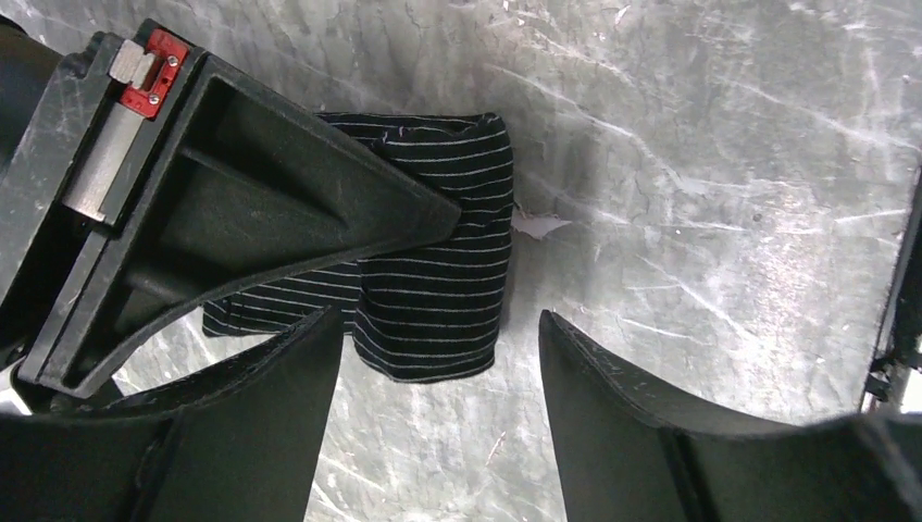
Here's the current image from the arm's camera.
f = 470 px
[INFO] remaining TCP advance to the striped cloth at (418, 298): 1 cm
